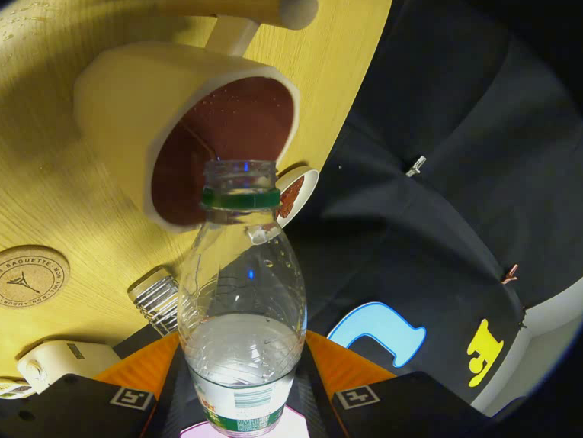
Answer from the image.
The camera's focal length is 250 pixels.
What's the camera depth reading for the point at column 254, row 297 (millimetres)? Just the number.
89

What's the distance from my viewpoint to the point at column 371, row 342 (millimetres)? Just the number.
603

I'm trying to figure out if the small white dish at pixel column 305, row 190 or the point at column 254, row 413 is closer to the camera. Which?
point at column 254, row 413

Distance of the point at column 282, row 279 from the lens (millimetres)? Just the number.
95

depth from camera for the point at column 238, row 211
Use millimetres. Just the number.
89

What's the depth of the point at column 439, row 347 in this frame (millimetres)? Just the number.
638

